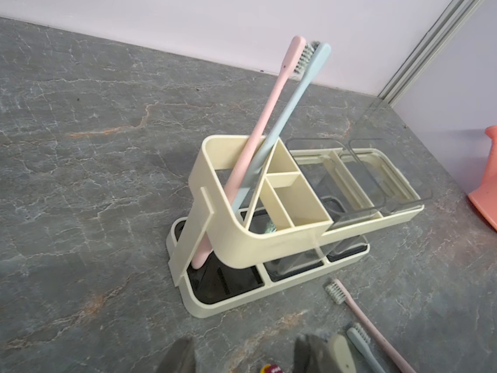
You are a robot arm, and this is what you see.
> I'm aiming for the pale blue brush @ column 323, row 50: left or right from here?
Right, I think.
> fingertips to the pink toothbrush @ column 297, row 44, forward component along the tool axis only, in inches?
Looks like 6.0 inches.
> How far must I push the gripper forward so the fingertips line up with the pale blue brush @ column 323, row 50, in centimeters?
16.0 centimeters or so.
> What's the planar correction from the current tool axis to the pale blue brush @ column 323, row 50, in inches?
Go 2.2 inches right and 3.0 inches up.
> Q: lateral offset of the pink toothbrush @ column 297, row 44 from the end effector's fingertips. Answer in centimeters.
I'd say 3.7 centimeters right.
